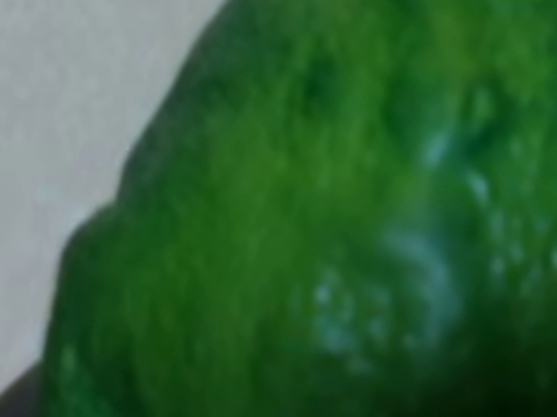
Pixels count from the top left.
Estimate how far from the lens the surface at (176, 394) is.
7.9 centimeters.
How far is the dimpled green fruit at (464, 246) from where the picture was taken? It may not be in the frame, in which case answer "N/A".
7.5 centimeters.
